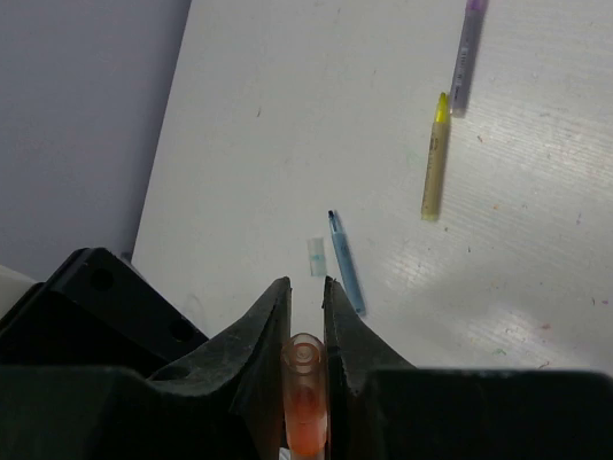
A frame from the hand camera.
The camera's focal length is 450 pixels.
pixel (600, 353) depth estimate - 286 millimeters
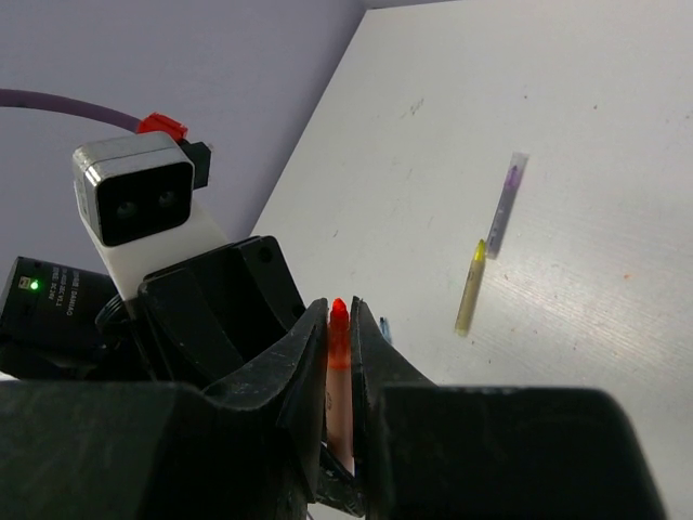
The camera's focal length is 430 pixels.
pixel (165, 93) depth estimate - 657 millimeters
